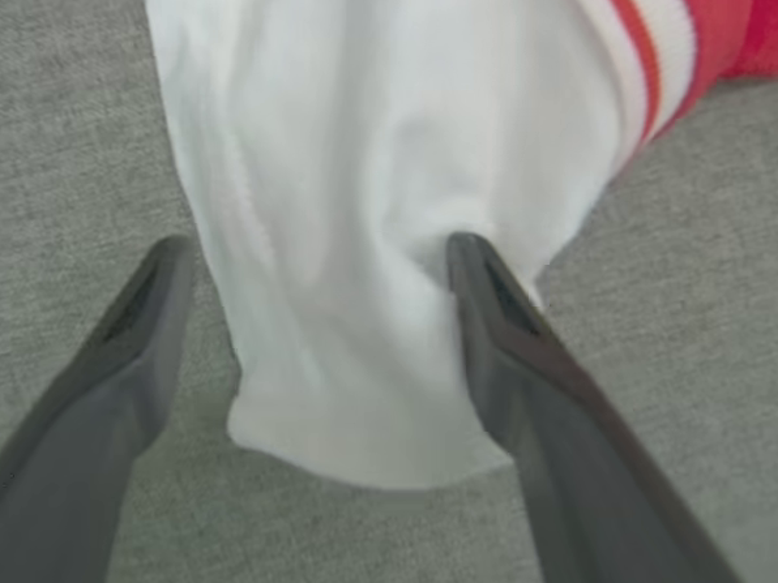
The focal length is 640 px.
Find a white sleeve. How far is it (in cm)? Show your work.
Position in the image: (400, 104)
Opposite edges: (176, 161), (618, 72)
Size in pixels = √((618 − 176)² + (161 − 72)²) = 451 px
True size ≈ 7.7 cm
Depth = focal length × true size ÷ size in pixels = 640 × 7.7 ÷ 451 = 10.9 cm
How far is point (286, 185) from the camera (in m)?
0.114
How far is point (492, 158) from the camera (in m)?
0.102
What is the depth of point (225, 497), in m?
0.128
